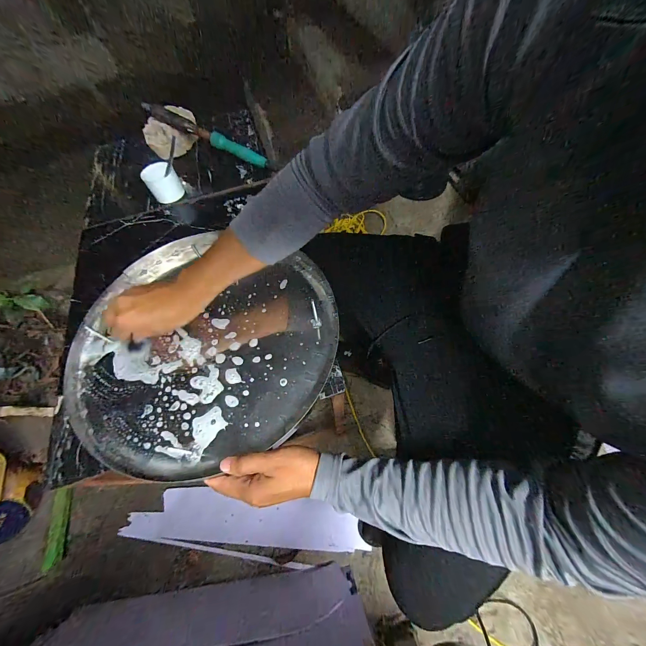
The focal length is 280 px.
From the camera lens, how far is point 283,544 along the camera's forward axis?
0.788m

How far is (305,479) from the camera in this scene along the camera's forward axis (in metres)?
0.316

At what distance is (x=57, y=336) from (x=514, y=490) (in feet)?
4.497

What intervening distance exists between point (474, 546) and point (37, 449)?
1155mm

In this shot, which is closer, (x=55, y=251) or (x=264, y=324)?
(x=264, y=324)

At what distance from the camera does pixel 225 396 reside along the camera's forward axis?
0.392m

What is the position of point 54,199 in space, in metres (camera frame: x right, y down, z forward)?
(-1.204, -0.555, 1.247)

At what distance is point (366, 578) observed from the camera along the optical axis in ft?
2.475

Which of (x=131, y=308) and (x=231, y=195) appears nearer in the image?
(x=131, y=308)

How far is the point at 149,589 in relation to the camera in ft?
2.554

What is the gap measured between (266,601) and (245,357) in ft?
2.202

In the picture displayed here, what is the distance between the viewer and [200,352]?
1.405ft

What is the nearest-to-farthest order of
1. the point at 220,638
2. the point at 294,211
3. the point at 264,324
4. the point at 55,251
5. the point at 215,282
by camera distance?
the point at 294,211
the point at 215,282
the point at 264,324
the point at 220,638
the point at 55,251

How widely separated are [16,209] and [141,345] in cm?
141.8

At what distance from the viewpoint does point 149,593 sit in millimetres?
764

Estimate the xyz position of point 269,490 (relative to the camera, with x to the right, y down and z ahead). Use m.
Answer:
(-0.059, 0.187, 0.310)

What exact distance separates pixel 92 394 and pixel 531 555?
0.565 m

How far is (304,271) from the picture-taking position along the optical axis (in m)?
0.490

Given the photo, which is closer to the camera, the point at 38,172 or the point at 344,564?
the point at 344,564

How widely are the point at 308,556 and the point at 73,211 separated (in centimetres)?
172.3

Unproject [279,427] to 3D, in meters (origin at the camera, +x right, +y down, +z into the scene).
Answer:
(-0.059, 0.140, 0.374)

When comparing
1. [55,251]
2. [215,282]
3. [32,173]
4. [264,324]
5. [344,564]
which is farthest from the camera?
[55,251]

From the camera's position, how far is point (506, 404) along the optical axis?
1.797ft
